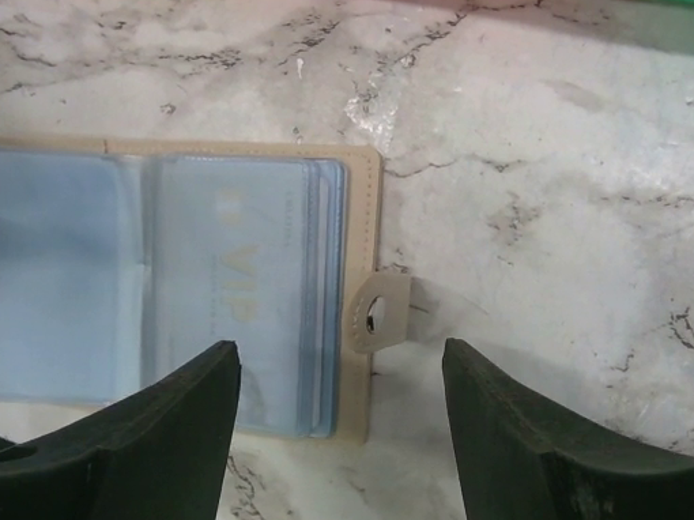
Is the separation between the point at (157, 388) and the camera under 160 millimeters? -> Yes.
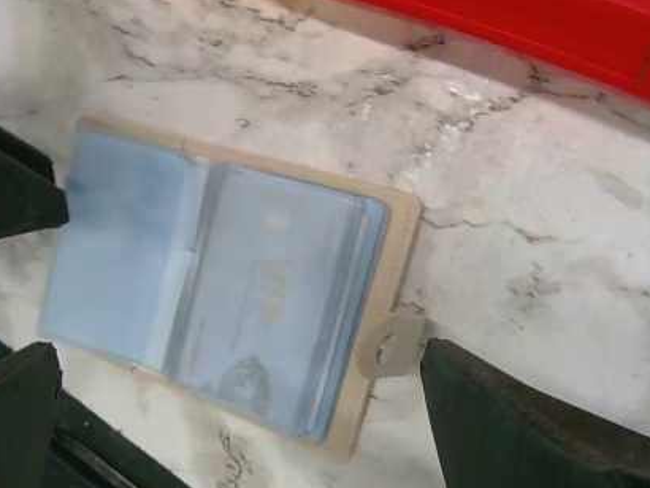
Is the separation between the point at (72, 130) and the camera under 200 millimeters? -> No.
